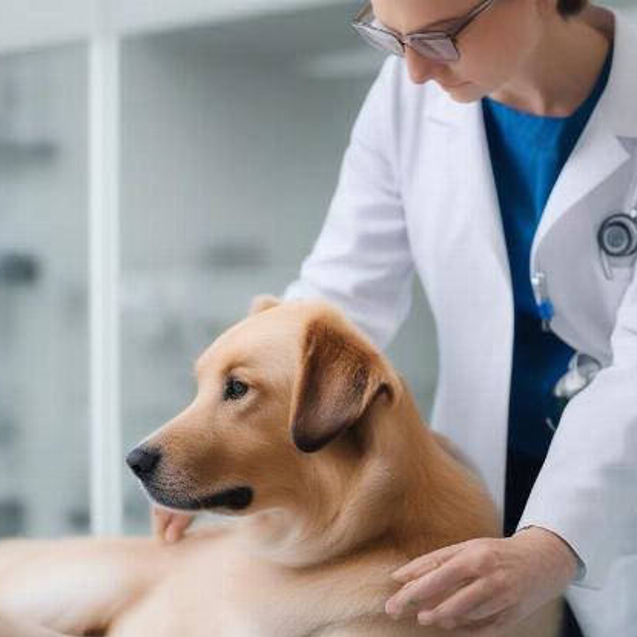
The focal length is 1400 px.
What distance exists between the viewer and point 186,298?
366 centimetres

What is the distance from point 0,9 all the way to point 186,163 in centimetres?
60

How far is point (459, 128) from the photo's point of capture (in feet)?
5.05

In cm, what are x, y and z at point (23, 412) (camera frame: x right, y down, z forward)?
(-74, 24, 351)

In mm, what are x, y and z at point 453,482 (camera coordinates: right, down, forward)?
(127, 154, 1323)

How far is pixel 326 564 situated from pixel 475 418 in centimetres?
31

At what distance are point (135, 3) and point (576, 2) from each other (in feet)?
8.06

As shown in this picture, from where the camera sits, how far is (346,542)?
1.28 metres

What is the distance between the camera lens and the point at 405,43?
4.36 ft

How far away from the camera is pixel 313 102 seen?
3441 millimetres

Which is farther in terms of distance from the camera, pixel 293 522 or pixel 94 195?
pixel 94 195

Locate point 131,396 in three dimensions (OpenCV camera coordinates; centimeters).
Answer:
(-48, 20, 356)

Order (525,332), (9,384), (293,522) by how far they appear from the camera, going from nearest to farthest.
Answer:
(293,522)
(525,332)
(9,384)

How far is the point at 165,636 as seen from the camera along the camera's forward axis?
1.39 meters

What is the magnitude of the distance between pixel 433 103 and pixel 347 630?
2.08 ft

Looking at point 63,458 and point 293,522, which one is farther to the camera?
point 63,458

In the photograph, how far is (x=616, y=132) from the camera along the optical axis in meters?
1.44

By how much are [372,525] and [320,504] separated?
0.17ft

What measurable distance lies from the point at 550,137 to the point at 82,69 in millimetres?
2231

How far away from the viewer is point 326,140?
3462mm

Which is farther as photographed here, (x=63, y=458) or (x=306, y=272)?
(x=63, y=458)

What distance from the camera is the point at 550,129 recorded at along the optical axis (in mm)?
1511

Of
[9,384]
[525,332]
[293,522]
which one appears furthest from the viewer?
[9,384]
